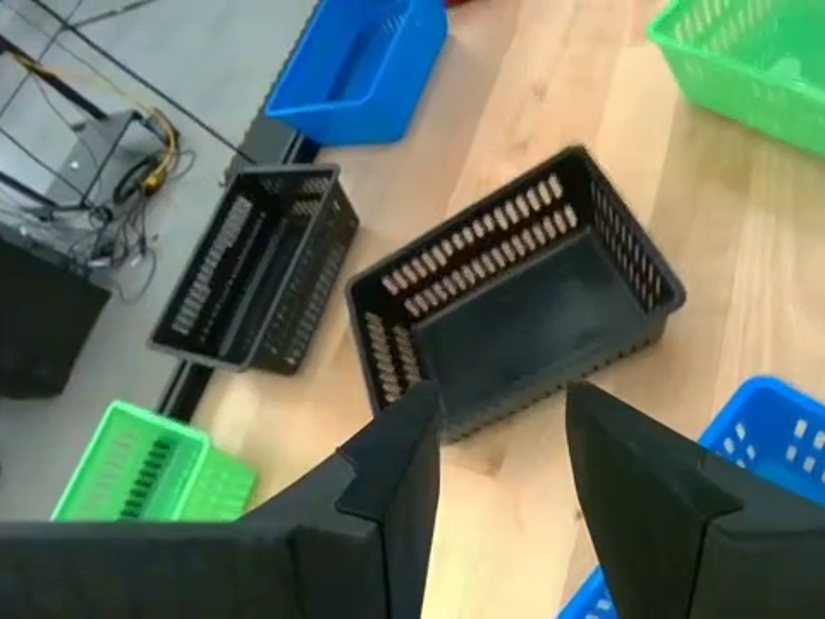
**Question:** How distant is the black basket seen at (533,291) from the gripper fingertips? A rough figure will do. Tell me briefly.
**Answer:** My estimate: 226 millimeters.

